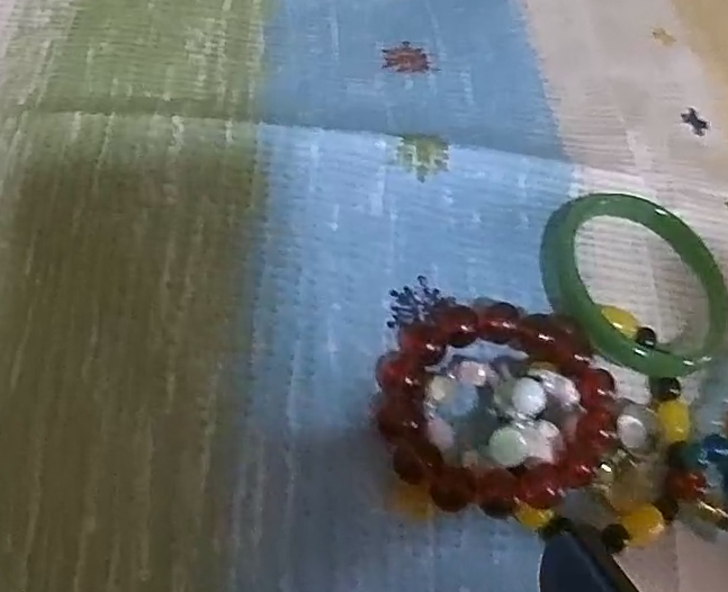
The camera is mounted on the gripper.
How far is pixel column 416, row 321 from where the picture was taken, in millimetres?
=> 217 mm
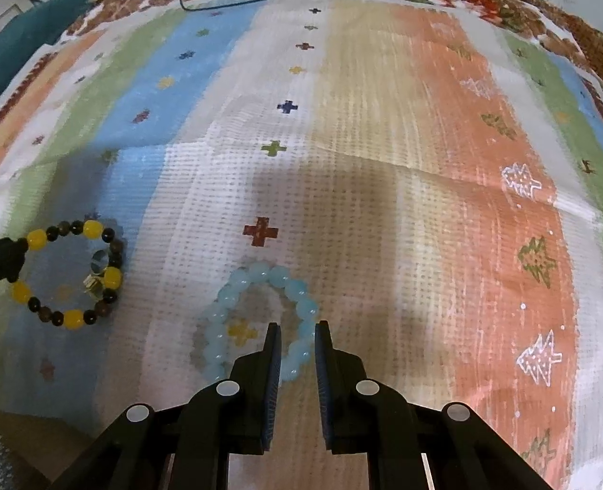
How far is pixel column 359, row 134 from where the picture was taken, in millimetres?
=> 197 mm
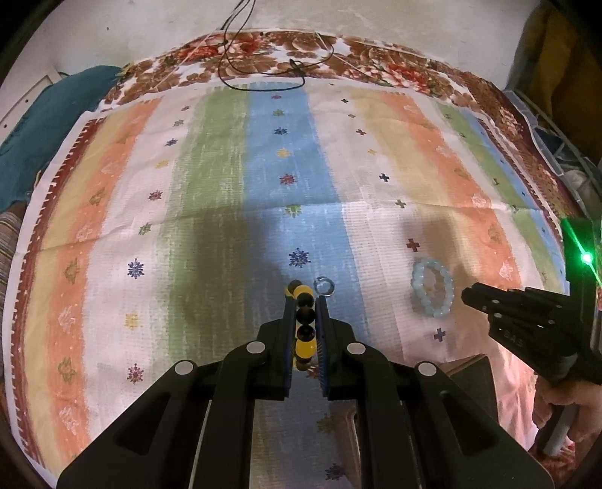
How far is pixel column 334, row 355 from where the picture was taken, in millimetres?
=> 74 mm
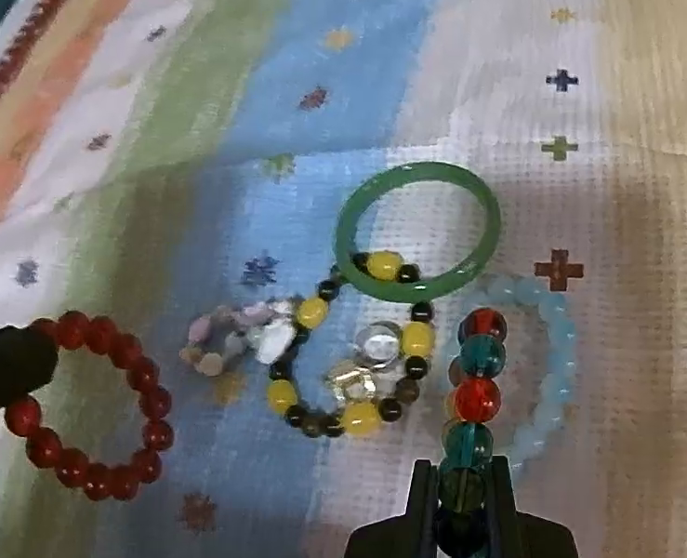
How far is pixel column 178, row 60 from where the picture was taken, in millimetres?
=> 409 mm
